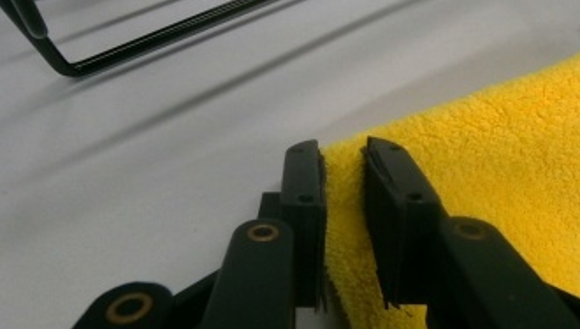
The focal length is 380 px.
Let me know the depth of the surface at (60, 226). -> 103 mm.
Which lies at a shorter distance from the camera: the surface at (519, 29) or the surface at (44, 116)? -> The surface at (44, 116).
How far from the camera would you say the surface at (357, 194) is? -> 98 mm.
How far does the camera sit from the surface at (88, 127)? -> 113 mm.
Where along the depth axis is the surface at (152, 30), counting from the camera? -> 126 mm.
